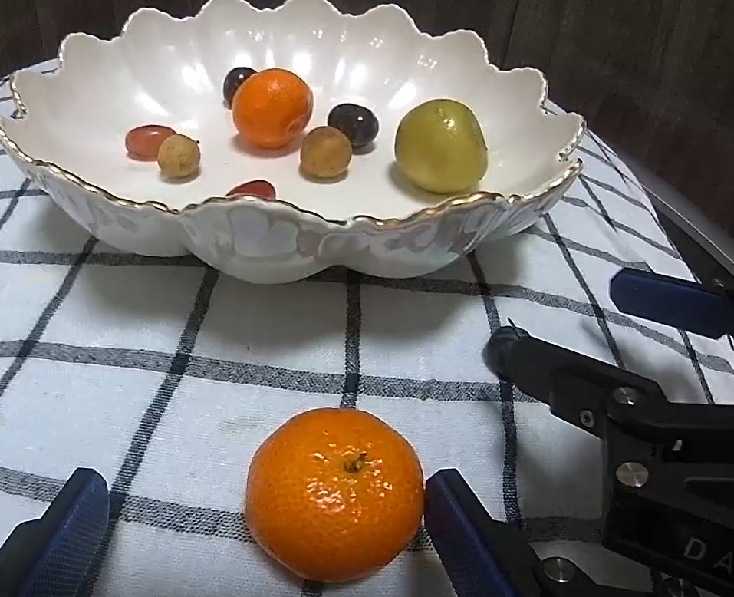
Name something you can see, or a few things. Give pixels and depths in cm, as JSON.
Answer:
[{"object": "white scalloped bowl", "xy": [271, 215], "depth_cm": 11.3}, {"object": "checked cloth", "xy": [156, 380], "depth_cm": 14.7}, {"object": "loose mandarin", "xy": [337, 495], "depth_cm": 9.9}]

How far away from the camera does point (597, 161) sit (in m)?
0.333

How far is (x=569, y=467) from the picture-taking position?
15.2 cm

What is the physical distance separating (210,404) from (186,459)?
2.2cm

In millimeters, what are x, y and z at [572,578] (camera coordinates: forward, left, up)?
(71, -42, -49)

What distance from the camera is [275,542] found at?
0.099 meters

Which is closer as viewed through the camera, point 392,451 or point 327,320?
point 392,451

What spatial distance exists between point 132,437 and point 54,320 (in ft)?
0.214

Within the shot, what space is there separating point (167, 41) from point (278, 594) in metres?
0.322

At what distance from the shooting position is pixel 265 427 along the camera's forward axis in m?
0.144

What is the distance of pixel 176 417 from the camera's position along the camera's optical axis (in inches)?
5.47

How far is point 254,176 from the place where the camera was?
229 millimetres

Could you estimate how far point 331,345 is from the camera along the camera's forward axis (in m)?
0.172

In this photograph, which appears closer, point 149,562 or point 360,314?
point 149,562

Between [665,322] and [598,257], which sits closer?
[665,322]

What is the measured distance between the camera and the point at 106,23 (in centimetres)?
48.1

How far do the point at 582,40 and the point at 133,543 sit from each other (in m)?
0.621

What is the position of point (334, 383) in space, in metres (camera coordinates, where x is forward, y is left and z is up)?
(0.161, 0.011, -0.029)
